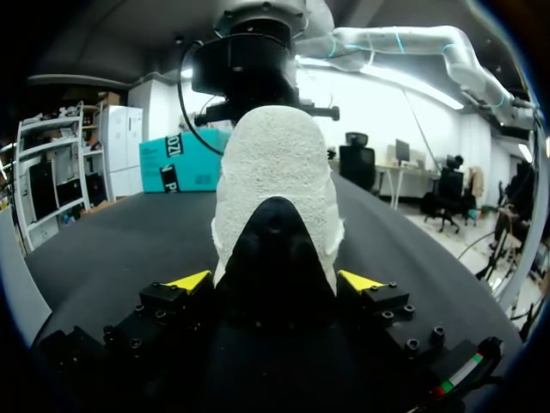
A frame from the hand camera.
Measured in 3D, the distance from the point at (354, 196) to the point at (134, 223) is 46.0 centimetres.
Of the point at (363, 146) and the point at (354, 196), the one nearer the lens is the point at (354, 196).
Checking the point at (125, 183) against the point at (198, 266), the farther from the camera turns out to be the point at (125, 183).
